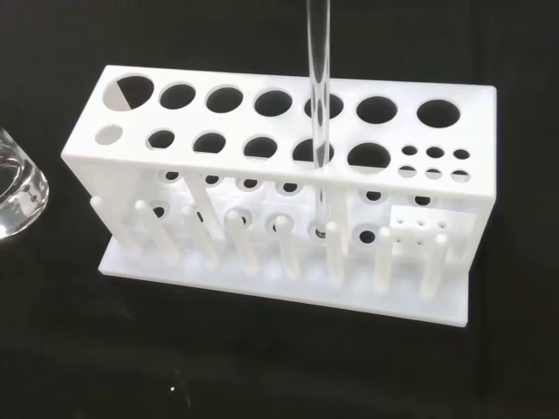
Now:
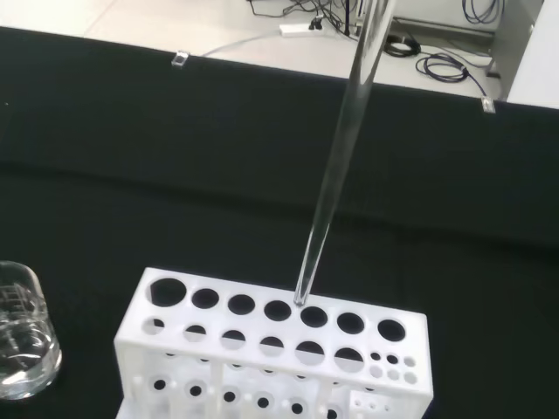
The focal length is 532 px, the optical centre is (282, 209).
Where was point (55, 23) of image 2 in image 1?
out of view
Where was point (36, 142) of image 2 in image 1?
out of view
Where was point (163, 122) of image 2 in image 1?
out of view
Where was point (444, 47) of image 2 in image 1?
out of view
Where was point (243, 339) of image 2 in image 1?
[223, 142]
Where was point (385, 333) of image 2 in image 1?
[429, 119]
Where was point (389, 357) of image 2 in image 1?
[430, 150]
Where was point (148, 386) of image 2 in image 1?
[143, 214]
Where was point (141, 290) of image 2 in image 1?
[97, 94]
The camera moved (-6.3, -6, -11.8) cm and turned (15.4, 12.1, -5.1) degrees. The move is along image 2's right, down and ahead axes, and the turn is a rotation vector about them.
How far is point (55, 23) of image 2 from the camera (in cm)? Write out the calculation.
Same point in image 1: out of view, so can't triangulate
Depth ≈ 255.0 cm
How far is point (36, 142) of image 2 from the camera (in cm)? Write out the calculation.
Same point in image 1: out of view, so can't triangulate
Depth ≈ 68.0 cm
